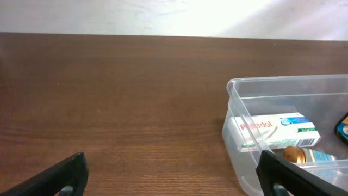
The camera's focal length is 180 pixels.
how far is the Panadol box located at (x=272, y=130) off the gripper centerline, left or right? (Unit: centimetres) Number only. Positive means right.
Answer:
+14.2
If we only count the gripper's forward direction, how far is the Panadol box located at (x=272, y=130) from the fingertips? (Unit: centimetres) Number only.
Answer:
13.8
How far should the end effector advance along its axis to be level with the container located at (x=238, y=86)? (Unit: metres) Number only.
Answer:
0.153
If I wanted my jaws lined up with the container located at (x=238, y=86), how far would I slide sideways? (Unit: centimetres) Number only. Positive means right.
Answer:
+8.8
